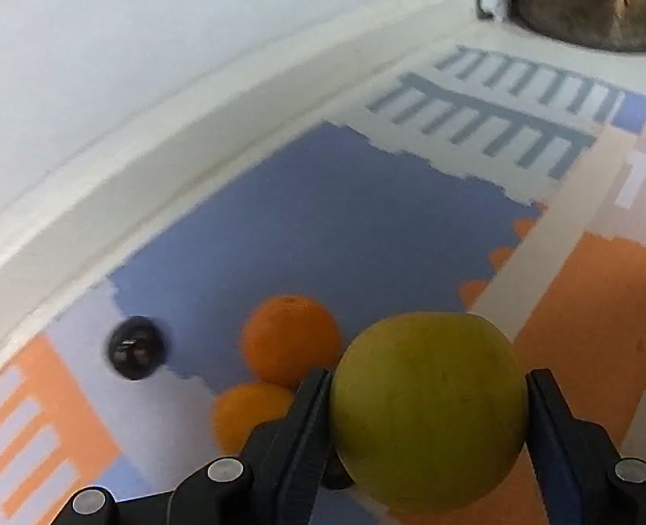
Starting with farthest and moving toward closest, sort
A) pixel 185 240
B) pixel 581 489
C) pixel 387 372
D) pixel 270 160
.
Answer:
pixel 270 160 → pixel 185 240 → pixel 387 372 → pixel 581 489

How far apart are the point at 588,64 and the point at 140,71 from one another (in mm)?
382

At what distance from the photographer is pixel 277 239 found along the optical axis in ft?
0.88

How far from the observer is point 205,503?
7.2cm

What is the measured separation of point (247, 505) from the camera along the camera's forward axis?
0.250 ft

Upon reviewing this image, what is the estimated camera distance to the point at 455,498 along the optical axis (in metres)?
0.10

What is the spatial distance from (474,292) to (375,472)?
132 mm

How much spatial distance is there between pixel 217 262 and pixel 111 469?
0.12 metres

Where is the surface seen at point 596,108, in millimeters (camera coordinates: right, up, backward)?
(205, 121, -313)

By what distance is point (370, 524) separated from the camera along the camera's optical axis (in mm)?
153

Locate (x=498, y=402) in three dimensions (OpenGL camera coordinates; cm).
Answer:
(3.7, -3.1, -9.7)

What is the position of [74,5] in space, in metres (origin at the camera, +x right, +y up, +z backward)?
(-0.151, 0.141, -0.221)

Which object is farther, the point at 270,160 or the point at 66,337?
the point at 270,160

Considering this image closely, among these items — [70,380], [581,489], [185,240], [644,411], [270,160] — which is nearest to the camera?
[581,489]

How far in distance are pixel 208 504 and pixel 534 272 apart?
193mm

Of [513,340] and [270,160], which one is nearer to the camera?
[513,340]

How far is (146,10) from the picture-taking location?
25.6 cm

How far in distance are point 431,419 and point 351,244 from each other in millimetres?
163

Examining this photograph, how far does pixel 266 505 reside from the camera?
0.245 ft

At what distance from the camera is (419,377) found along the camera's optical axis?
0.10 metres

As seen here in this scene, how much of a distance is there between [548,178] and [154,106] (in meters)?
0.26

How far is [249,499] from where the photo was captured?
77 mm

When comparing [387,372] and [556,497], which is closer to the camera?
[556,497]
